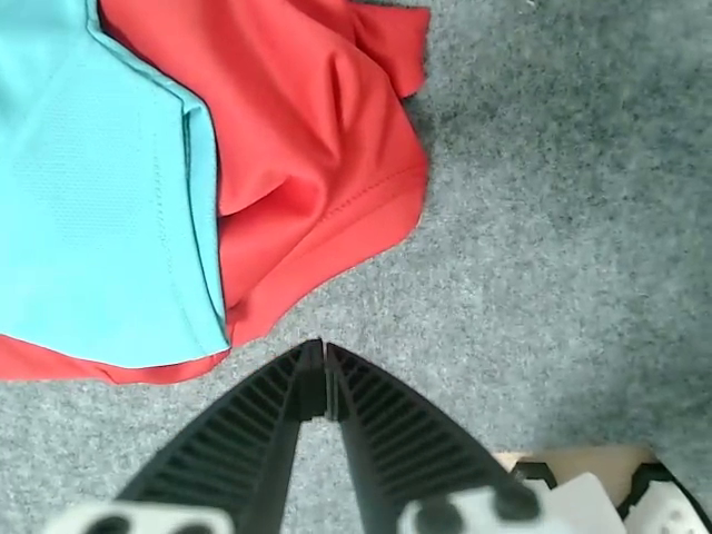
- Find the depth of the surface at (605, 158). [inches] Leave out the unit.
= 8.1
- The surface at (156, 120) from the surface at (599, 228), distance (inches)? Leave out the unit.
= 6.9
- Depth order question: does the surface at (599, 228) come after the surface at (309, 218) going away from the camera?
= yes
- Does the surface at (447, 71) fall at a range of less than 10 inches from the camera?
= yes
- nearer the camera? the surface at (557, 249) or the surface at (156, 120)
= surface at (156, 120)
